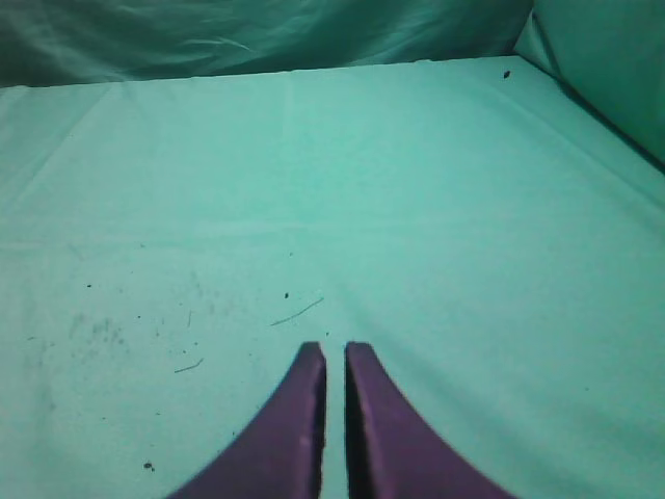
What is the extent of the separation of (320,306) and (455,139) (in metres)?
0.245

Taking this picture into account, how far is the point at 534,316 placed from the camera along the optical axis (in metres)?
0.299

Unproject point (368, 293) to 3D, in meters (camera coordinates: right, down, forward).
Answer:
(0.021, 0.040, 0.324)

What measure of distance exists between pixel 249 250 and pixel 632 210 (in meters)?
0.280

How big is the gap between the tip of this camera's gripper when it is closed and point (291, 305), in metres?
0.202

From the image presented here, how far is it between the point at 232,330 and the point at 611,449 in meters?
0.205

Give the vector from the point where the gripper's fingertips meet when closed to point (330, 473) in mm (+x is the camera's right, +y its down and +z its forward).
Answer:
(-1, 85, 111)

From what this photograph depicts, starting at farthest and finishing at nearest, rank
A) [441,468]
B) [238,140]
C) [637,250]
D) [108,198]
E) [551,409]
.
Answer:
[238,140] → [108,198] → [637,250] → [551,409] → [441,468]

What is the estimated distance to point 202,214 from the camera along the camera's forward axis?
1.340 feet

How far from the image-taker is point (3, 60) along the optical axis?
69.3 centimetres

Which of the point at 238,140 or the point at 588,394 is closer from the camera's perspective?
the point at 588,394

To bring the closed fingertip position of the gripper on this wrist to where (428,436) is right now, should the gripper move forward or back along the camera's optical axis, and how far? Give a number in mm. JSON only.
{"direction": "back", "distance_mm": 43}

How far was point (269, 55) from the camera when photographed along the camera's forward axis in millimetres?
694

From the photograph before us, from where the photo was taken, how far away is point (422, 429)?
0.263 ft

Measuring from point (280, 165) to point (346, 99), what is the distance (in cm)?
15.6

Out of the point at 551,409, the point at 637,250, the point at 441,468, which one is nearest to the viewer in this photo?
the point at 441,468

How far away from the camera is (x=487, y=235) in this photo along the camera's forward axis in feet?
1.191

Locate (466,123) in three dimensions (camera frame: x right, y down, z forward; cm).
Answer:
(13.1, -10.7, 50.9)

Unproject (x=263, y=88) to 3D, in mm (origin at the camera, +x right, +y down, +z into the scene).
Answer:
(-86, -171, 617)

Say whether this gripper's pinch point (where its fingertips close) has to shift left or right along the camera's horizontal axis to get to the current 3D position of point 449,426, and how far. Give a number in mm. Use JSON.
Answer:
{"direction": "right", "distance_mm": 56}

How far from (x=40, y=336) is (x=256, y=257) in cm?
14.0

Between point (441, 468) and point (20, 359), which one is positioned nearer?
point (441, 468)

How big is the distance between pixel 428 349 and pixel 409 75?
0.424 meters

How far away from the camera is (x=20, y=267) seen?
36.9 cm

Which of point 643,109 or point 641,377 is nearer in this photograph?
point 641,377

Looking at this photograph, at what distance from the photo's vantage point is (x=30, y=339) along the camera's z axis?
31.1cm

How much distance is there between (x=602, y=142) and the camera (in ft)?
1.510
